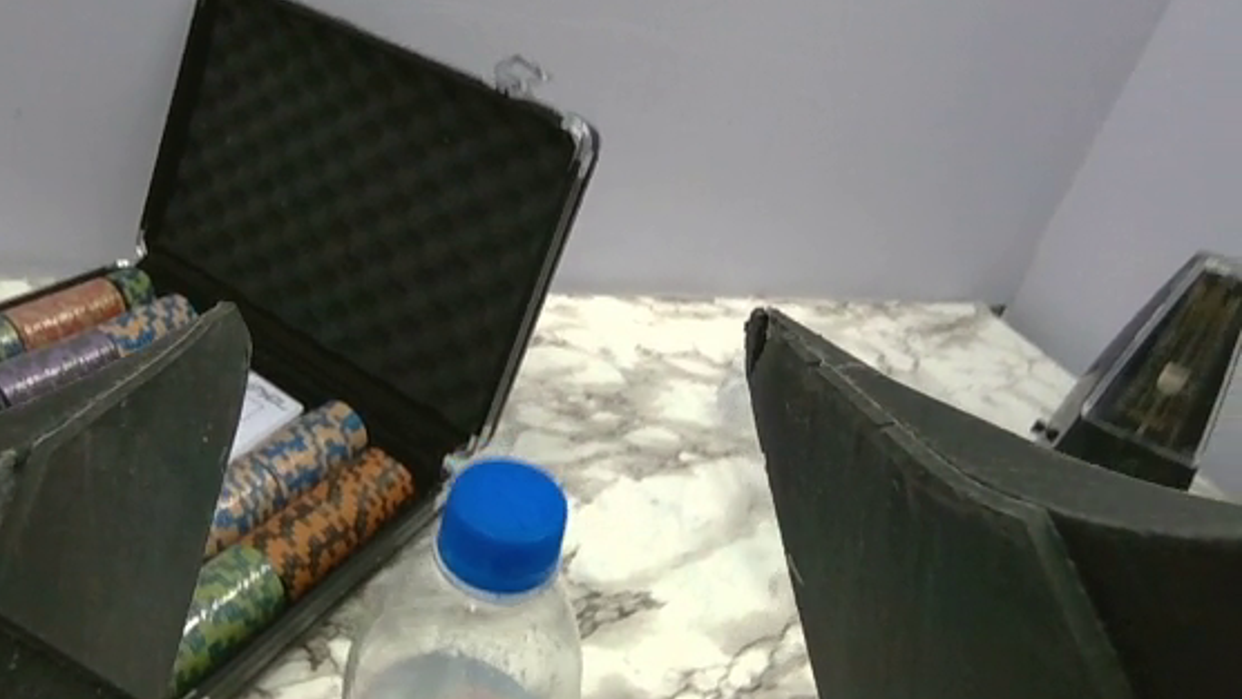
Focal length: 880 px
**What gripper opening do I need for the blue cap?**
2.9 centimeters

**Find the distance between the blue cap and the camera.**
21.4 centimeters

